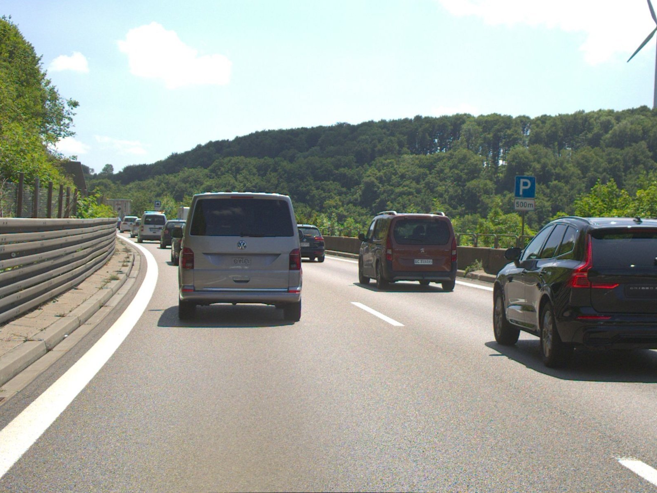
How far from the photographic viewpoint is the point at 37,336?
16772mm

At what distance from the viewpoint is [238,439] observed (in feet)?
32.3

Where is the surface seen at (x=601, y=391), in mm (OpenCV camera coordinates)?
(2557, 1347, 13196)

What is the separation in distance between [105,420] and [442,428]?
8.30ft

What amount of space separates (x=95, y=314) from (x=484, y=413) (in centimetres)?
1071

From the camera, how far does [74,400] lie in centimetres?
1178

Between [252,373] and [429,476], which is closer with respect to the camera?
[429,476]

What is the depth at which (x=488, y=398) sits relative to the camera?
40.7 feet

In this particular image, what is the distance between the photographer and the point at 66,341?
55.8ft

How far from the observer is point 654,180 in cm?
5179

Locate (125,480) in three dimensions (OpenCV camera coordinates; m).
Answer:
(-1.19, 1.36, 8.23)

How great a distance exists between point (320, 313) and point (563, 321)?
28.7 feet

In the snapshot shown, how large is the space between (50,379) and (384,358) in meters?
4.08

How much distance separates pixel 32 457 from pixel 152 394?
3.20 meters

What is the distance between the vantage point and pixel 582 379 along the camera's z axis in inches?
556

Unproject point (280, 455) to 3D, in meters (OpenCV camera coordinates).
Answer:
(-0.31, 1.35, 9.16)

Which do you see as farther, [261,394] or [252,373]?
[252,373]

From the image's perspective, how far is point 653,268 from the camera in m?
13.8

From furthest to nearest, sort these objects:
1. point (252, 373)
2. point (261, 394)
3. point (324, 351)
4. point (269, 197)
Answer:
point (269, 197) > point (324, 351) > point (252, 373) > point (261, 394)

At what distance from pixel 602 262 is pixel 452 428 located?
395 centimetres

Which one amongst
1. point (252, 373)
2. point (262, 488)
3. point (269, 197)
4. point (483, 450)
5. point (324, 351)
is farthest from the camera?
point (269, 197)

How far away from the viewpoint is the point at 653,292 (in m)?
13.8

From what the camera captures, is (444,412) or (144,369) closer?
(444,412)
